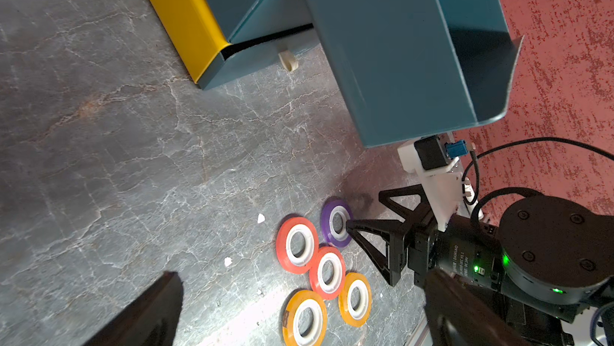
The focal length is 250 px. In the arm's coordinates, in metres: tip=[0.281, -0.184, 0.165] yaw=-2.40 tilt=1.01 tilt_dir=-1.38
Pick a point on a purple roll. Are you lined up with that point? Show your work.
Purple roll: pixel (327, 228)
Spot straight below the gripper: (184, 257)
Error right in the picture ≈ 0.160 m
Error up in the picture ≈ 0.023 m
Picture right, in the arm's axes = (cos(yaw), sin(yaw)) = (cos(-2.40), sin(-2.40)) = (-0.737, -0.675)
Picture up, in the arm's axes = (-sin(yaw), cos(yaw)) = (0.675, -0.737)
Move = error right * picture right + error up * picture up = 0.160 * (-0.737, -0.675) + 0.023 * (0.675, -0.737) = (-0.102, -0.125) m
Target = tip + move = (0.281, -0.184) + (-0.102, -0.125) = (0.179, -0.309) m
Distance to move = sqrt((-0.102)^2 + (-0.125)^2) = 0.161 m
Lined up (within 0.02 m)? 0.161 >= 0.02, so no
